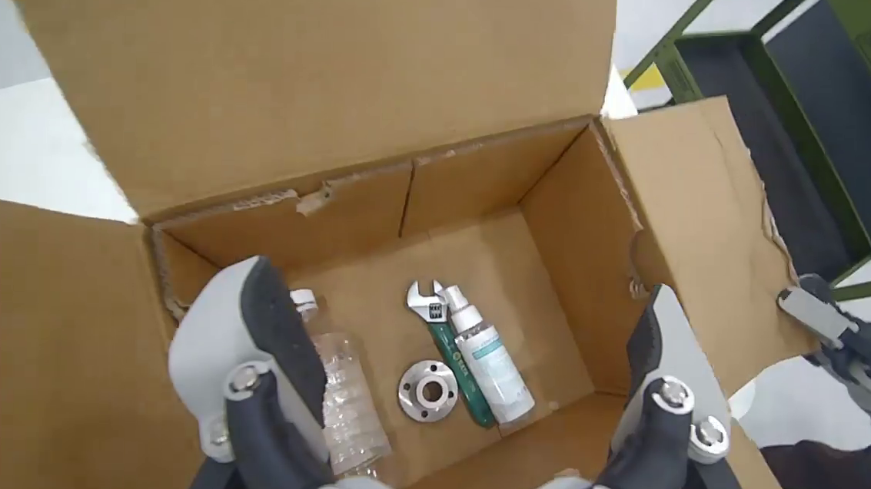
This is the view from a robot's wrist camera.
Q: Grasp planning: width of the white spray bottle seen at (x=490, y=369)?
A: 4.0 centimetres
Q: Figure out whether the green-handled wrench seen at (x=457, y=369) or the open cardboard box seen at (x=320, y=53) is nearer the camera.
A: The open cardboard box
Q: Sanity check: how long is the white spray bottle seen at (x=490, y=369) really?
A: 13.5 centimetres
